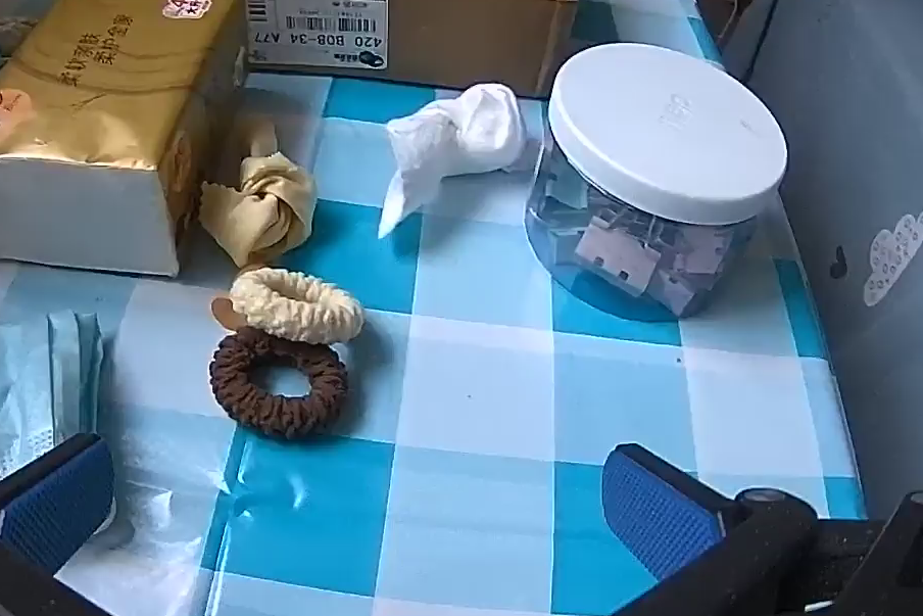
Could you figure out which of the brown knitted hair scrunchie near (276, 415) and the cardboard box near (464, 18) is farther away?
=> cardboard box
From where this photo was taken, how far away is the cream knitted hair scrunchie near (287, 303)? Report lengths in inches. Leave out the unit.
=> 9.9
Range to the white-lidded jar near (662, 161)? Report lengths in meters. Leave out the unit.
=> 0.254
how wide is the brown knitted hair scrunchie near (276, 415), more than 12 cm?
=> no
